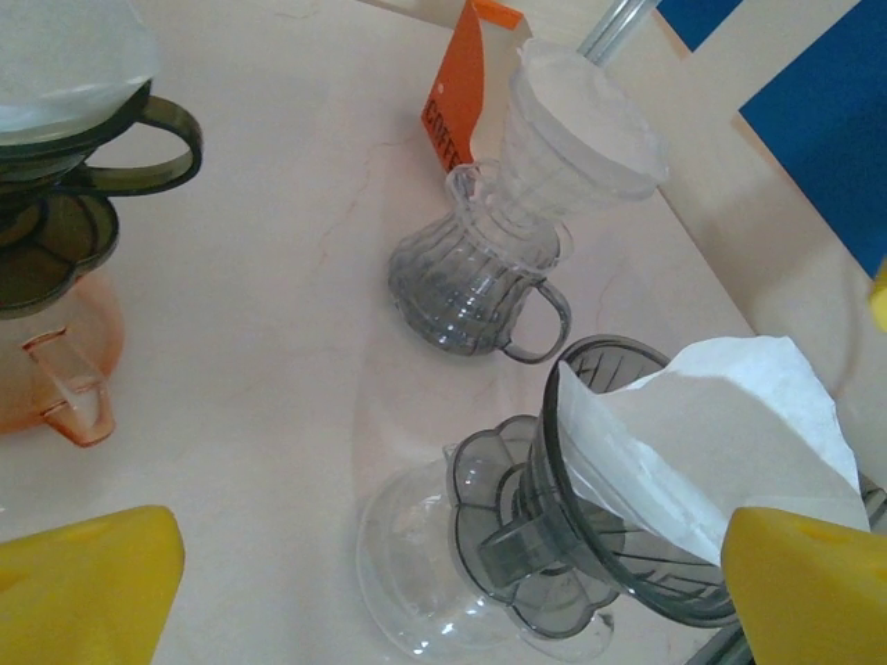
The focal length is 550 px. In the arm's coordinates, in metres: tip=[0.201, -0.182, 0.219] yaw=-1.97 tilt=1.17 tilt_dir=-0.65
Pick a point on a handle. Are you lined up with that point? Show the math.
Handle: at (78, 414)
Where the gripper would land if lowered straight down: (212, 661)
Error right in the picture ≈ -0.080 m
Error up in the picture ≈ 0.072 m
Picture right, in the arm's axes = (cos(yaw), sin(yaw)) = (cos(-1.97), sin(-1.97)) = (-0.389, -0.921)
Picture up, in the arm's axes = (-sin(yaw), cos(yaw)) = (0.921, -0.389)
Move = error right × picture right + error up × picture up = -0.080 × (-0.389, -0.921) + 0.072 × (0.921, -0.389) = (0.097, 0.046) m
Goal = tip + move = (0.201, -0.182) + (0.097, 0.046) = (0.298, -0.136) m
Distance to move = √(0.097² + 0.046²) = 0.107 m
Lined up (within 0.02 m)? 0.107 ≥ 0.02, so no
